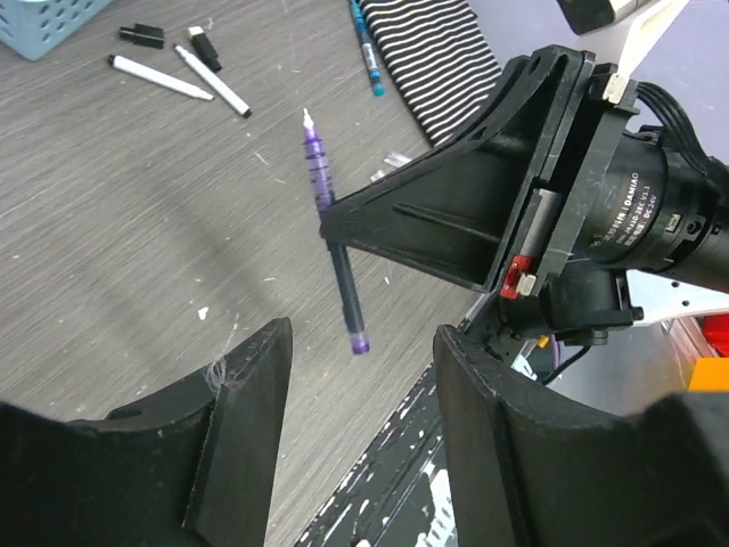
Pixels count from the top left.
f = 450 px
The camera sees the purple pen at pixel (345, 283) at a depth of 8.6 inches.
Measured from the camera, point (183, 214) is 14.5 inches away.
The estimated distance from point (695, 335) to the purple pen at pixel (345, 283) is 31.7 inches.
Comparing point (625, 305) and point (107, 277), the more distant object is point (625, 305).
Between point (670, 152) and point (213, 302), the one lying at greater depth is point (213, 302).
